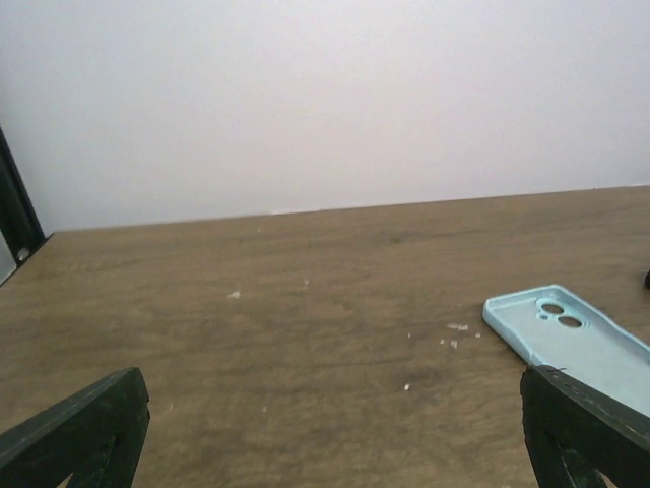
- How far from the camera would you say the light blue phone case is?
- approximately 29.4 cm
